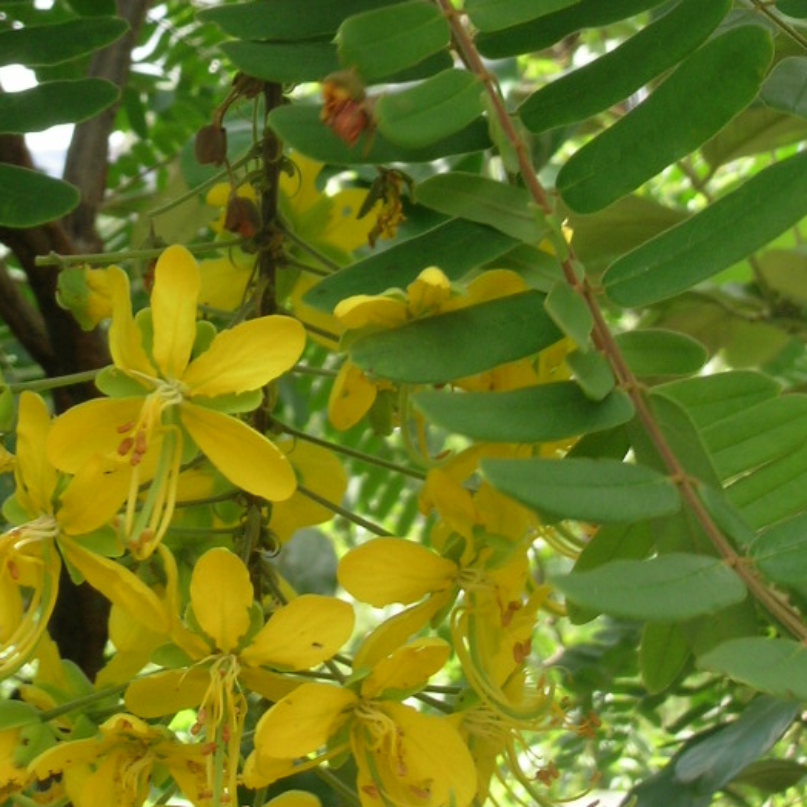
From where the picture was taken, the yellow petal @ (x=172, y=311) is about 48.3 centimeters away.
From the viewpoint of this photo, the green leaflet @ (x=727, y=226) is 43.1 centimeters away.
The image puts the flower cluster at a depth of 48.0 centimeters.
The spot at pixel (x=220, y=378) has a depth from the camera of 48.0 centimeters.
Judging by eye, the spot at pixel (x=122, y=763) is 50.1 centimeters from the camera.
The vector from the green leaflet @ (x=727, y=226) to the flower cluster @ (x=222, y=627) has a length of 12.3 centimeters.
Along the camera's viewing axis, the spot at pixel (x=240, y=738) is 49.2 centimeters out.
